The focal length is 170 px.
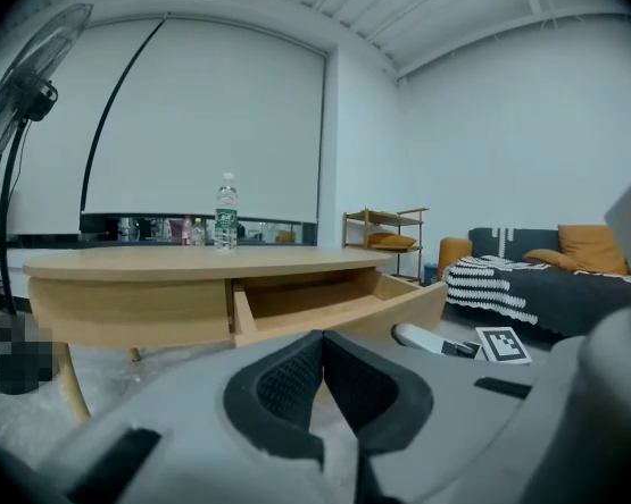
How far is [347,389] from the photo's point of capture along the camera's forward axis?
0.261 ft

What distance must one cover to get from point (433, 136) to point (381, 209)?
1.10m

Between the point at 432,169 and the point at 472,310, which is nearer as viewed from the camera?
the point at 472,310

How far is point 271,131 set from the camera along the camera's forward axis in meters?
1.16

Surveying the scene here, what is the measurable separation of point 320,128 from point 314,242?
105.0 centimetres

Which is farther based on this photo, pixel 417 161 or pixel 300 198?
pixel 417 161

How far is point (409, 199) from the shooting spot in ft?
5.71

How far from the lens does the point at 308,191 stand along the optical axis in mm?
1374

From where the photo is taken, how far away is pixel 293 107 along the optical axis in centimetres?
121.7

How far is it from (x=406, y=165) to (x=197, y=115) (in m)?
2.04

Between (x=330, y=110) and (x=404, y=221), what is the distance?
1193 mm

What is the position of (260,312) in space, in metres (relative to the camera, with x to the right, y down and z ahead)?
(-0.104, 0.115, 0.310)

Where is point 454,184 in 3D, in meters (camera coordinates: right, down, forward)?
(1.356, -0.664, 1.329)

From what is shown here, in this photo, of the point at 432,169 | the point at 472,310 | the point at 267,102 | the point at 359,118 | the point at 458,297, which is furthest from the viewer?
the point at 432,169

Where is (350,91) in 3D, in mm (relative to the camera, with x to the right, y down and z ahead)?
(319, -1530, 1244)

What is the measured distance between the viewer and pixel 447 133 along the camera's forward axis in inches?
50.68

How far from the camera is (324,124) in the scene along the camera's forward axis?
1.34 metres

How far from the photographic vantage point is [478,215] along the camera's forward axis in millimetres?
1166

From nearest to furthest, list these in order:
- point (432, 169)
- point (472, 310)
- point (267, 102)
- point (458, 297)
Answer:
point (458, 297)
point (472, 310)
point (267, 102)
point (432, 169)

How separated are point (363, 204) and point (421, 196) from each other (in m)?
0.81

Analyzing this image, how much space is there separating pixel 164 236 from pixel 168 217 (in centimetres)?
22.9

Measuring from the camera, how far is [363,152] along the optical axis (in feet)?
4.43
